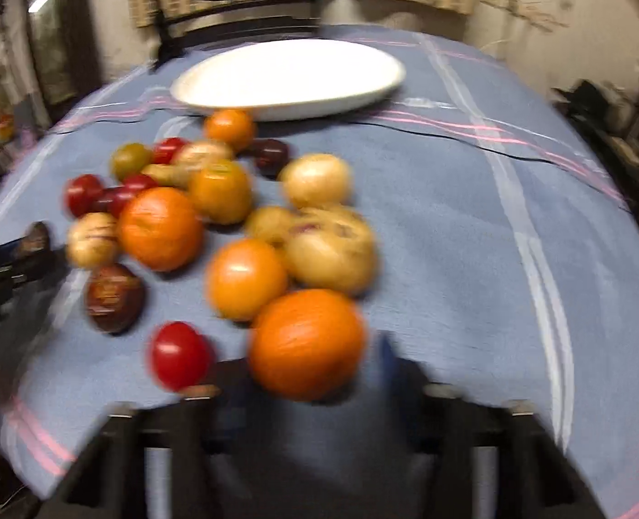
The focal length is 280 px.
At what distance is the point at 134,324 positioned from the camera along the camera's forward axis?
4.94 inches

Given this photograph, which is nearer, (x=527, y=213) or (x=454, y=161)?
(x=527, y=213)

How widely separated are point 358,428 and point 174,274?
0.123 meters

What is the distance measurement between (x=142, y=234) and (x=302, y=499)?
0.139 metres

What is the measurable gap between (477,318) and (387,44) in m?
0.506

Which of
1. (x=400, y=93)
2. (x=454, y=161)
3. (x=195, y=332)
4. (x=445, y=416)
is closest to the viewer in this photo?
(x=445, y=416)

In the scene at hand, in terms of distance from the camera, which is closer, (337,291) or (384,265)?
(337,291)

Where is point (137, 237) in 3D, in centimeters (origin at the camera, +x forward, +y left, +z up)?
(11.9, 9.1, 1.2)

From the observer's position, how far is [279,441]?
9.6cm

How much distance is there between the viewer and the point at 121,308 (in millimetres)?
118

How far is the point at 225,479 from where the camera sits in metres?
0.084

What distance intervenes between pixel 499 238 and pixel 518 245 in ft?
0.053

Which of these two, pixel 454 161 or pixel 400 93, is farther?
pixel 400 93

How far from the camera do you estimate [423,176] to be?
182 mm

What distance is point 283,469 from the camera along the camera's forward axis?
3.46 inches

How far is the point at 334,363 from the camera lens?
0.089 meters

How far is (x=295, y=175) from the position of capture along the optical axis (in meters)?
0.145

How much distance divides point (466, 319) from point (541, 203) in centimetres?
13.9

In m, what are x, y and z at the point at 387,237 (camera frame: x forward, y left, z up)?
(0.152, -0.038, 0.012)

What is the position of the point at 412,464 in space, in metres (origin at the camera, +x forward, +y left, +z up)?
(0.088, -0.038, -0.083)

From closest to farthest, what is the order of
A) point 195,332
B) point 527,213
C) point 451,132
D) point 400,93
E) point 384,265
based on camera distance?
1. point 195,332
2. point 384,265
3. point 527,213
4. point 451,132
5. point 400,93

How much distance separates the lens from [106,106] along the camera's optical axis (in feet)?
1.046

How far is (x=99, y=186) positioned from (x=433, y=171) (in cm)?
25.8
